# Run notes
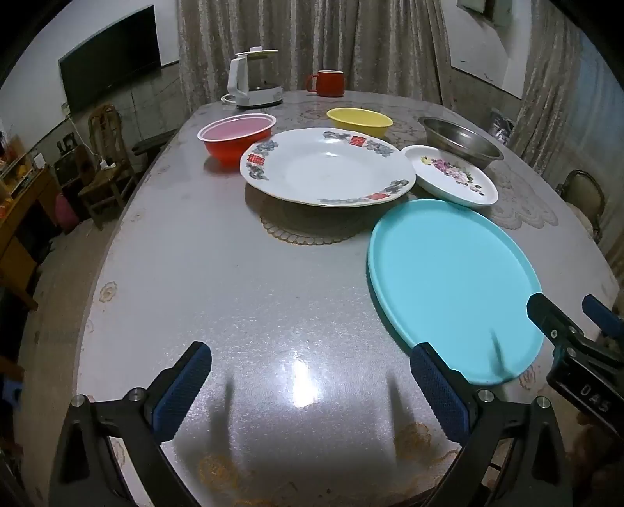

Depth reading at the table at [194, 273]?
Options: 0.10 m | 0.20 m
0.20 m
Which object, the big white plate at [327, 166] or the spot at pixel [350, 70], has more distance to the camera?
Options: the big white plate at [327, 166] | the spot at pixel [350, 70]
the spot at pixel [350, 70]
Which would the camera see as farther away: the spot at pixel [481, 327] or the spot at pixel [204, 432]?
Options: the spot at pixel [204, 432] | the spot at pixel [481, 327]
the spot at pixel [481, 327]
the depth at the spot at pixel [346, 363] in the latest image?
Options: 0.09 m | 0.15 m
0.15 m
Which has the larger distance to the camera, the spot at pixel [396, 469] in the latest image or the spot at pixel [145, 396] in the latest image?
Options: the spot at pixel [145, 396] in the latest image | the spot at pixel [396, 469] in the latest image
the spot at pixel [396, 469] in the latest image
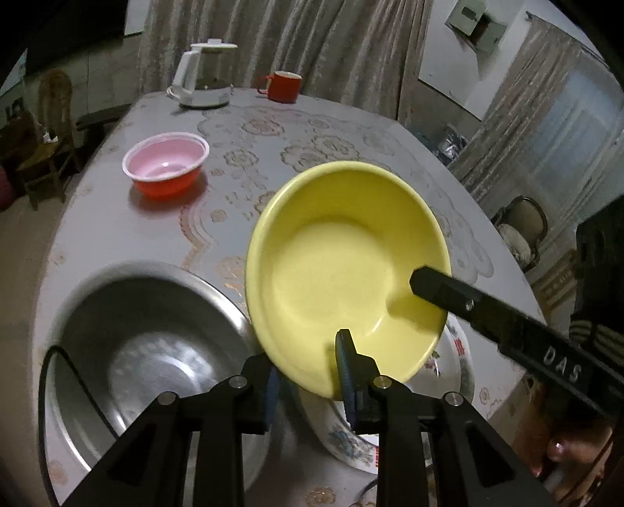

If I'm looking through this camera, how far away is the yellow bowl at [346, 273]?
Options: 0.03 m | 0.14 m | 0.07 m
0.14 m
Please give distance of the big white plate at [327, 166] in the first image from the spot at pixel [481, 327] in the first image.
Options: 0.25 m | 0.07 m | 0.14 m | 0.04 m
0.25 m
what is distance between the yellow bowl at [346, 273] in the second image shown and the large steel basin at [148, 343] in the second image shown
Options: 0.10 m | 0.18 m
0.18 m
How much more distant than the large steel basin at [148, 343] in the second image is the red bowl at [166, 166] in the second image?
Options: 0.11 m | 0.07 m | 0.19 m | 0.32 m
0.11 m
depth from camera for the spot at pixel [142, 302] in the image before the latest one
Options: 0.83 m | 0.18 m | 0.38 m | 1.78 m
0.18 m
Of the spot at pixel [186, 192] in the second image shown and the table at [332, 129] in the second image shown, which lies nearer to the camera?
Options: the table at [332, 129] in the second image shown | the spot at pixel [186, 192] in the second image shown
the spot at pixel [186, 192] in the second image shown
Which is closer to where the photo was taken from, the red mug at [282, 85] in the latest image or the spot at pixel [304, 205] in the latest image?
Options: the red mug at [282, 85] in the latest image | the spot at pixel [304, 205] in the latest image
the spot at pixel [304, 205] in the latest image
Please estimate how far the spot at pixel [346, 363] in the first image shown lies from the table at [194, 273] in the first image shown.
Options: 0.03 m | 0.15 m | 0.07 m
0.15 m
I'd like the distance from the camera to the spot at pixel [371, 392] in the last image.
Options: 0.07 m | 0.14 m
0.07 m
